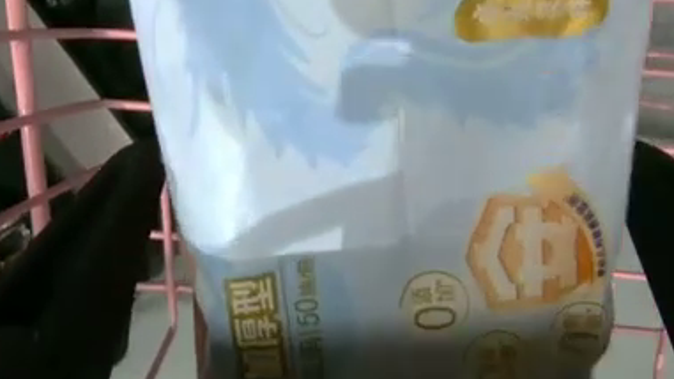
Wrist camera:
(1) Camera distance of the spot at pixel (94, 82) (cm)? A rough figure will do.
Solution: 61 centimeters
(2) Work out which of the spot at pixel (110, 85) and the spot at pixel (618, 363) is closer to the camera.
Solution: The spot at pixel (110, 85)
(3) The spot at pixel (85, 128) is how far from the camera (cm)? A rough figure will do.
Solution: 61 centimeters
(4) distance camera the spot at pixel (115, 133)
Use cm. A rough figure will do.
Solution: 61 centimeters
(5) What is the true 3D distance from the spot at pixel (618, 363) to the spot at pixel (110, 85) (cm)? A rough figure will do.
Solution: 79 centimeters
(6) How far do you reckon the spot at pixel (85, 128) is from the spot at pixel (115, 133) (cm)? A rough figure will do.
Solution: 3 centimeters
